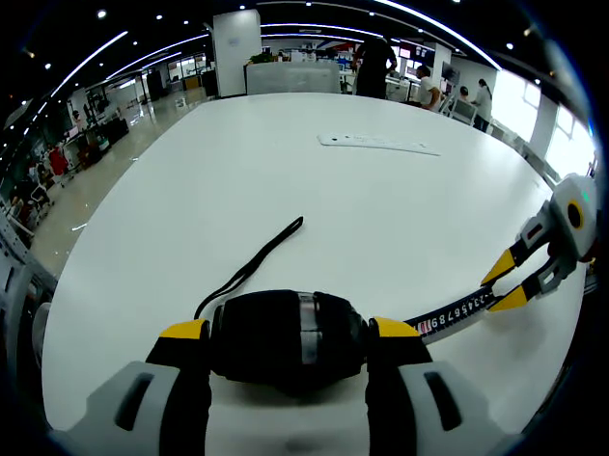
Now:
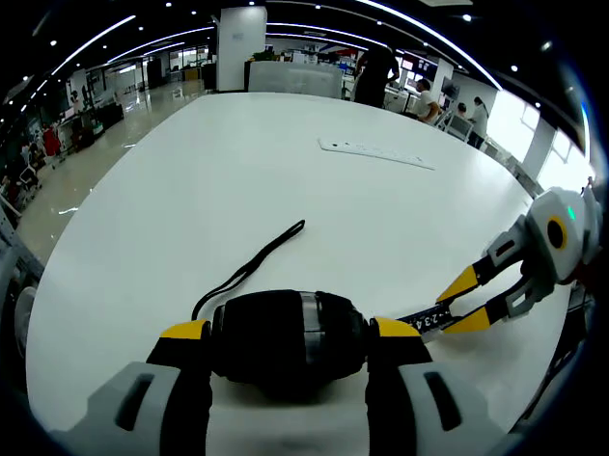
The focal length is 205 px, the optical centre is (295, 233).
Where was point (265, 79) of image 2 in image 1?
[263, 81]
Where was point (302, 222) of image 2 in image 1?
[300, 219]
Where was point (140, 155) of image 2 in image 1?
[144, 167]
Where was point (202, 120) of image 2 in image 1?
[203, 127]
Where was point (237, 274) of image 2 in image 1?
[237, 275]
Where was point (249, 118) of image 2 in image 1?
[249, 120]
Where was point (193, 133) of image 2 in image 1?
[195, 141]
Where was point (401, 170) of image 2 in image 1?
[404, 159]
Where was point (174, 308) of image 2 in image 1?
[178, 312]
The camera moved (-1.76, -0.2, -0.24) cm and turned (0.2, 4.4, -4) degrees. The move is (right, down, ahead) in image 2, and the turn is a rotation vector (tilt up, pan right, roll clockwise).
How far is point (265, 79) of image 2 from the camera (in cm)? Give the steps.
Same point in image 1: (263, 81)
Lens distortion: too large to triangulate
Estimated depth ≈ 85.0 cm
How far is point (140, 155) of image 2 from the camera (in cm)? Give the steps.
Same point in image 1: (144, 167)
Lens distortion: too large to triangulate
Estimated depth ≈ 35.5 cm
